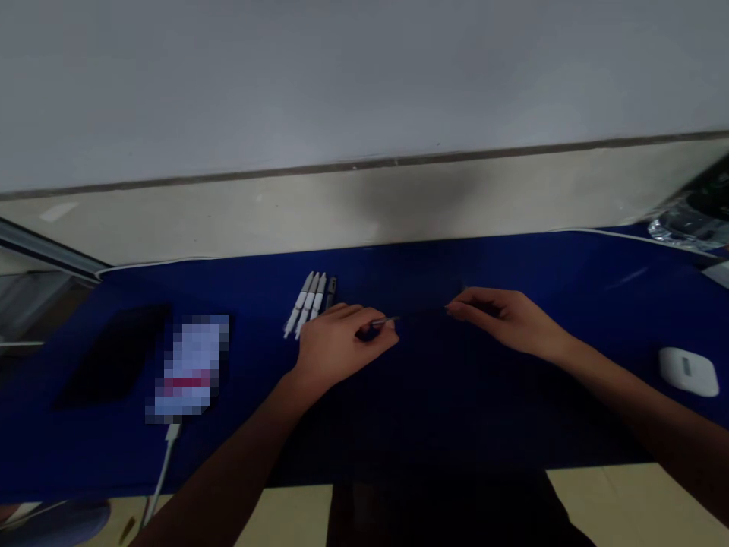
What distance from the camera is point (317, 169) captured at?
318 millimetres

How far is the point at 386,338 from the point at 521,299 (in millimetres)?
153

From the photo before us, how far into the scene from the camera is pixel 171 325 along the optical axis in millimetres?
374

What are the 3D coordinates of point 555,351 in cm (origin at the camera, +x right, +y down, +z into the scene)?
(18.6, 10.0, 21.3)

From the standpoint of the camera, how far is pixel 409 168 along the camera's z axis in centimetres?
30.5

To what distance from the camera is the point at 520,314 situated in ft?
0.74

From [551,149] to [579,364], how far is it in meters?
0.33

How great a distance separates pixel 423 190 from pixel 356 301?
23.6 cm

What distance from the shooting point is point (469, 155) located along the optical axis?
0.29m

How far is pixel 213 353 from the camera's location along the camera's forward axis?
0.39m

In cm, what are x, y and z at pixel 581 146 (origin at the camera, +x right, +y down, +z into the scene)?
(27.8, -21.5, 27.2)

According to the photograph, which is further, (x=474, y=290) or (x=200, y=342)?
(x=200, y=342)

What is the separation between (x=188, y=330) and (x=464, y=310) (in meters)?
0.39

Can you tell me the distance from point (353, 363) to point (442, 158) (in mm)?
338

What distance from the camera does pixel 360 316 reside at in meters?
0.26

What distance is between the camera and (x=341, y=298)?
377 millimetres

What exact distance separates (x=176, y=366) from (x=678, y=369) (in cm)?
63.7

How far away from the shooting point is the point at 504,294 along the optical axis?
24.2cm

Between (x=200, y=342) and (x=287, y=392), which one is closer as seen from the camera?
(x=287, y=392)

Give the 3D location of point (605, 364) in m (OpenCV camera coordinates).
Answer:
(0.227, 0.113, 0.202)
